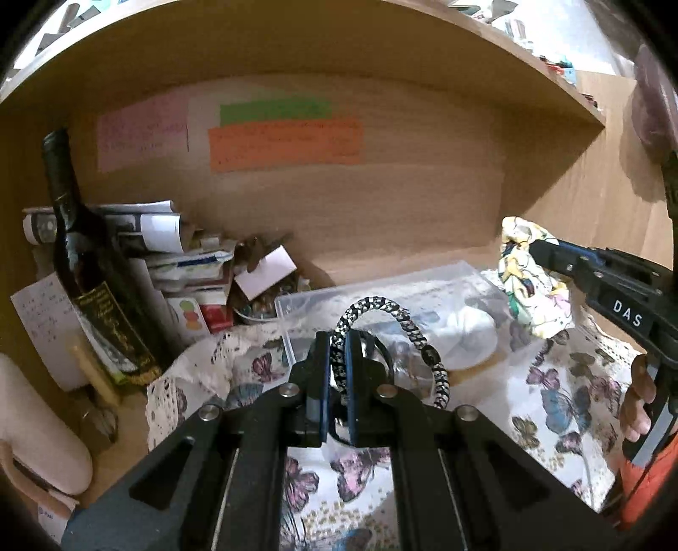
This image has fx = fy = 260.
I'd like the distance from the camera to pixel (x=463, y=150). In mm, please. Return JSON.
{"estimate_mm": 374}
Which has more distance from the camera: pixel (x=279, y=398) or pixel (x=148, y=355)? Return JSON.
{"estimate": "pixel (x=148, y=355)"}
farther from camera: pixel (x=293, y=81) or pixel (x=348, y=464)? Return JSON.
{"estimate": "pixel (x=293, y=81)"}
Between pixel (x=279, y=398) and pixel (x=168, y=260), what's the distance, in mm? Return JSON.
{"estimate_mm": 222}
Identify whichever of pixel (x=462, y=285) and pixel (x=168, y=260) lies farther from the camera. Return JSON.
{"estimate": "pixel (x=462, y=285)"}
Between pixel (x=463, y=150) and pixel (x=293, y=81), how far is it, in mm? Return JSON.
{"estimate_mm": 296}
